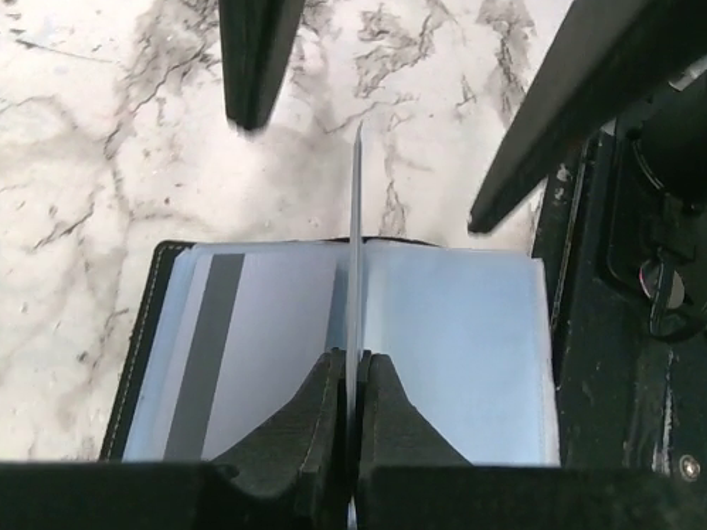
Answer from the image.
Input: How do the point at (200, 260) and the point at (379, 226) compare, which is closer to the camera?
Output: the point at (200, 260)
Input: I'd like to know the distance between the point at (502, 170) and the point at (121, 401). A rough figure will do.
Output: 149 millimetres
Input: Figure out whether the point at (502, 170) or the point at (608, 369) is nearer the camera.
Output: the point at (502, 170)
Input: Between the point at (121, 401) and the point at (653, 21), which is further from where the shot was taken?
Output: the point at (121, 401)
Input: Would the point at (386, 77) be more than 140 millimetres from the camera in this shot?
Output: yes
